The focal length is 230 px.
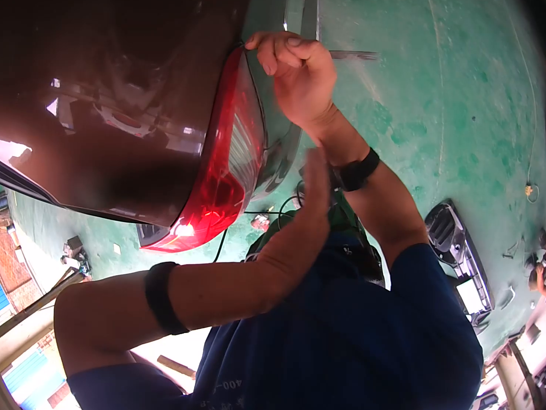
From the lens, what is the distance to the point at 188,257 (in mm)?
1574

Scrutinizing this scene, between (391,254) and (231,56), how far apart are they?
340 millimetres

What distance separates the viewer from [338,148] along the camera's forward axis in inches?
10.56

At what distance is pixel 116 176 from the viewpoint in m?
0.180

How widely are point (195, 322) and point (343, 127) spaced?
10.48 inches

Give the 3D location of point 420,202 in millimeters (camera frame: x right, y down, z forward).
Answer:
(917, -12, 1198)

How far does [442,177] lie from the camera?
1.141 meters

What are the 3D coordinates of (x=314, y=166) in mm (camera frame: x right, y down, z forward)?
(42, -39, 228)

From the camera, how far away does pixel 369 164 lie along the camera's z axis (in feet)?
0.891

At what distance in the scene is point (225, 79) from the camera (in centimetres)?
23.6

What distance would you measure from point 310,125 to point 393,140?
3.732ft

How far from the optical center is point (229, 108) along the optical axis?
0.866 ft

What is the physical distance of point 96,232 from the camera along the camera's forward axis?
6.018 ft

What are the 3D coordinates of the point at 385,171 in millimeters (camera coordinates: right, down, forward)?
(149, -43, 273)

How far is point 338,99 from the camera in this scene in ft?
3.801

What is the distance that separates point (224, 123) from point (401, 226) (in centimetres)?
27.2
